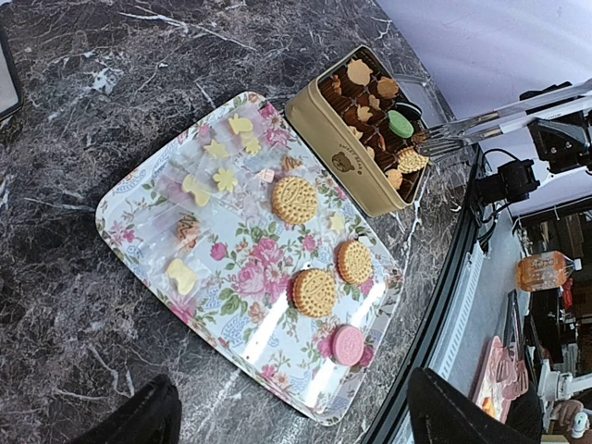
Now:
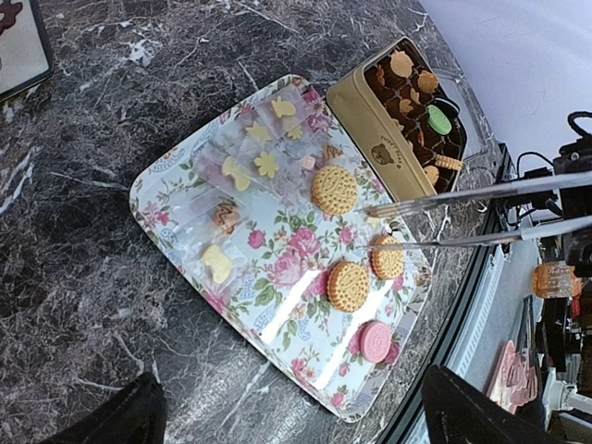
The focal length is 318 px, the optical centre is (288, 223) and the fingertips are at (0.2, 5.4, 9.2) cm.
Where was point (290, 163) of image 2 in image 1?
[249, 177]
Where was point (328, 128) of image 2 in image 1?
[287, 140]
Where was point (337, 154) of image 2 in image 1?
[296, 165]
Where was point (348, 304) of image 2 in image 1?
[314, 310]
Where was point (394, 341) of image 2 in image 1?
[368, 344]
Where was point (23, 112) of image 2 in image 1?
out of view
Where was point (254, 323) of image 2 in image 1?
[222, 331]
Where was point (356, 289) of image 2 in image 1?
[322, 294]
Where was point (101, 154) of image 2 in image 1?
[69, 179]
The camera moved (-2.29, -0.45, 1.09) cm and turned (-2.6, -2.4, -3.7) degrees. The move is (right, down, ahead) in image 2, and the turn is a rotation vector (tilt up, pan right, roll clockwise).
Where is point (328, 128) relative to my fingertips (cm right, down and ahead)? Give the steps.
Match in image 1: (287, 140)
Lens distortion: too large to triangulate
Depth ~ 31.1 cm
Right of the camera ~ 4.1 cm
Down from the camera ~ -9.7 cm
From the fingertips = (right, down, depth) - fingertips = (4.1, -9.7, 31.1) - (0.2, 5.4, 9.2) = (3.9, -15.1, 21.9) cm
Between the fingers? no
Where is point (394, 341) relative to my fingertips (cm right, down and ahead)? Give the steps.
Match in image 1: (368, 344)
Lens distortion: too large to triangulate
Depth ~ 32.0 cm
Right of the camera ~ 11.7 cm
Down from the camera ~ 13.0 cm
From the fingertips = (right, down, depth) - fingertips = (11.7, 13.0, 32.0) - (0.2, 5.4, 9.2) = (11.5, 7.6, 22.8) cm
Between the fingers? no
